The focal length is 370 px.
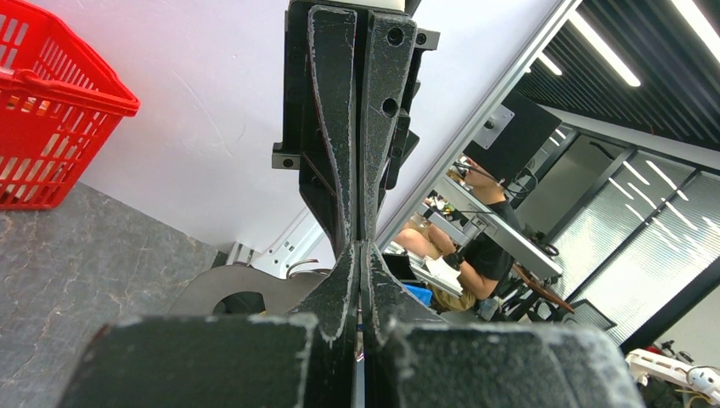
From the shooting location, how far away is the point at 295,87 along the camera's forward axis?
0.193 metres

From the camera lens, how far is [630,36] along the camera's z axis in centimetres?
311.1

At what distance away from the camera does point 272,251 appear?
570 mm

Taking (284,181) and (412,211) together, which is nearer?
(284,181)

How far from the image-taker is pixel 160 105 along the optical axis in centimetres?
73.3

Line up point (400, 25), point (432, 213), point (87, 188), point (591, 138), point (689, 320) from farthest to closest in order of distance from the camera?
point (591, 138) > point (689, 320) > point (432, 213) > point (87, 188) > point (400, 25)

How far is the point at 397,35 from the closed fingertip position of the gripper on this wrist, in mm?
103

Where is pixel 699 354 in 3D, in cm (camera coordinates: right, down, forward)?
(311.9, 139.7, 340.3)

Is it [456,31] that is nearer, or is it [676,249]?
[456,31]

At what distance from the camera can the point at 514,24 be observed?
761mm

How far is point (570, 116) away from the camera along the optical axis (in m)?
5.189

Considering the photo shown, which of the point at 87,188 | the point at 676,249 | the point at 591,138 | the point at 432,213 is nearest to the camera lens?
the point at 87,188

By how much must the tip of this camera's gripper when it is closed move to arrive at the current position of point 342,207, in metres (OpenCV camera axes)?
(-0.009, -0.017, 0.016)

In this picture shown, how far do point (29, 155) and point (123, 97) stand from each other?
0.150 m

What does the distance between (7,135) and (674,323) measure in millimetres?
4859

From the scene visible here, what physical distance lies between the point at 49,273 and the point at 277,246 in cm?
32.0

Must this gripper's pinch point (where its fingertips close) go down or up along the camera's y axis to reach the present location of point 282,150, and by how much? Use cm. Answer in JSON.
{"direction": "up", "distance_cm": 5.2}

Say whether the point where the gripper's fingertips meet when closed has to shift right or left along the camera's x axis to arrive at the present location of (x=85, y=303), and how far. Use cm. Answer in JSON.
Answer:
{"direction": "left", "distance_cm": 39.6}

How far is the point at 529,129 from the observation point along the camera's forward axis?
36.78 inches

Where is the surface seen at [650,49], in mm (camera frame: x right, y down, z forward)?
(2434, -1324, 3099)

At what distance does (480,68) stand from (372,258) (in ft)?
2.540

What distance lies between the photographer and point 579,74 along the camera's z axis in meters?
4.244

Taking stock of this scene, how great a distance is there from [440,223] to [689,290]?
4.023 meters

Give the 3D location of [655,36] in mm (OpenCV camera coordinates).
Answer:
(2340, -1360, 2928)

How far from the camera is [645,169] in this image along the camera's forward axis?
14.587 ft

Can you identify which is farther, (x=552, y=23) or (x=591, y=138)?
(x=591, y=138)

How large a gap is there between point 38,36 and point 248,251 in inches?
21.76
